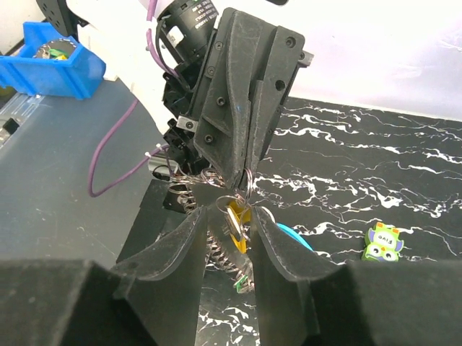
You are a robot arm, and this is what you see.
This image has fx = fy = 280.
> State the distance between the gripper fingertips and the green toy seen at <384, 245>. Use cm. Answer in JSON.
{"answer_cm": 39.8}
